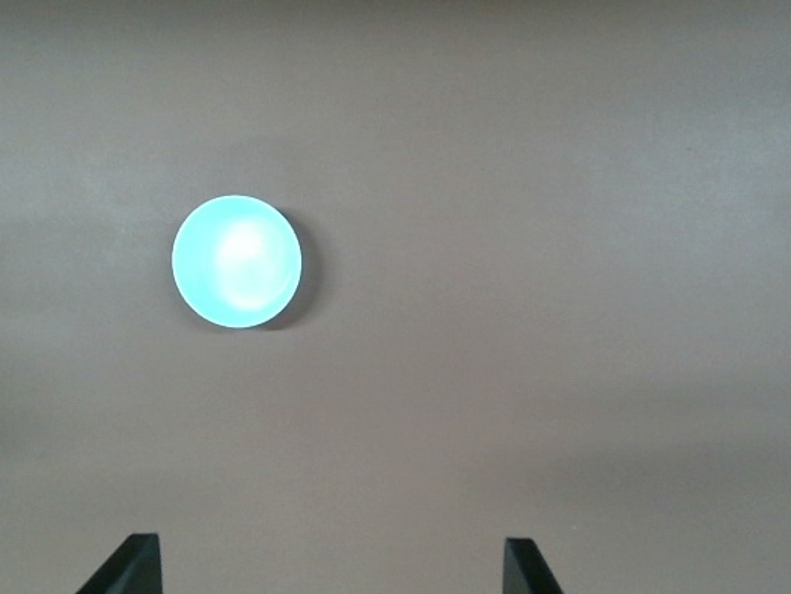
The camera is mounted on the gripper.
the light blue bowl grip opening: 0.118 meters
